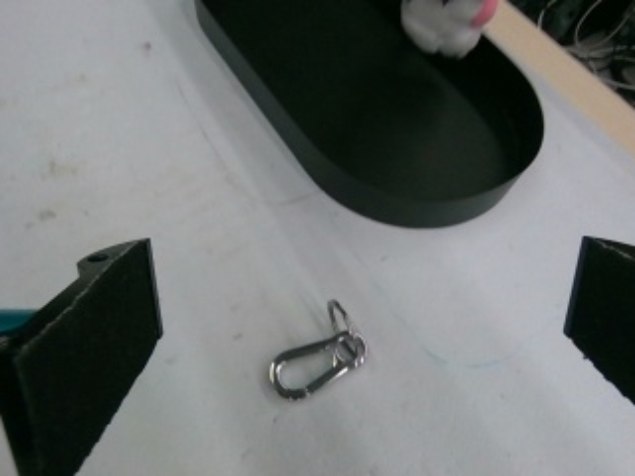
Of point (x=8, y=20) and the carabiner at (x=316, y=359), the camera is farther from point (x=8, y=20).
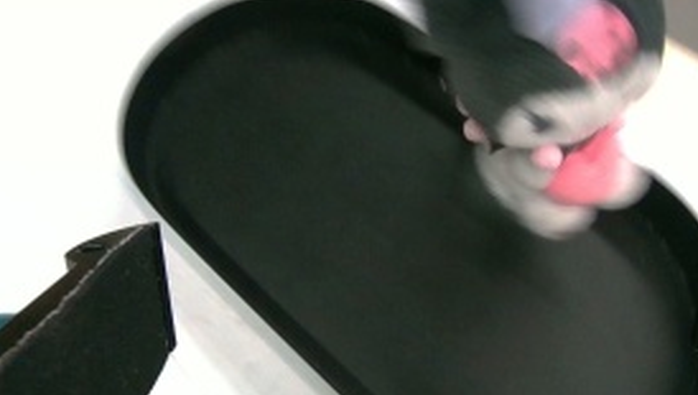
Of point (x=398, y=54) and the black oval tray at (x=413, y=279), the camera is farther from point (x=398, y=54).
